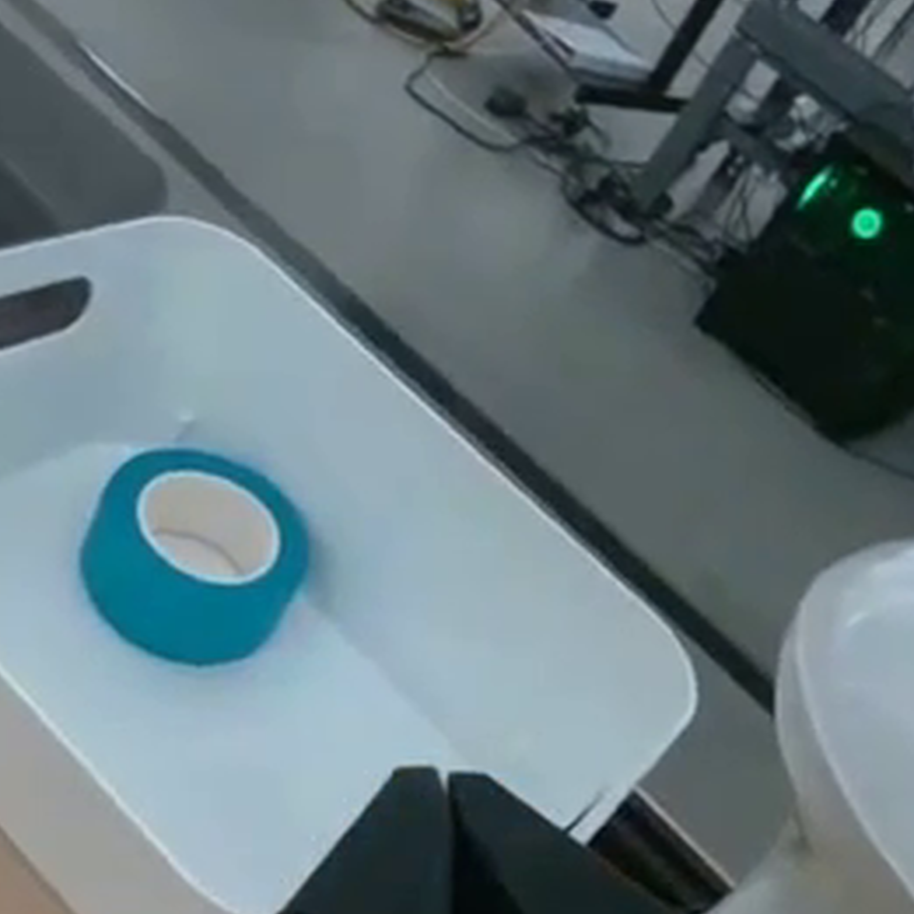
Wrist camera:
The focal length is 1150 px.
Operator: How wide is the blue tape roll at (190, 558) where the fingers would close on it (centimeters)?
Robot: 5.8
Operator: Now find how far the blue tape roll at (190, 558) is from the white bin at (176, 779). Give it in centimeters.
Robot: 6.4
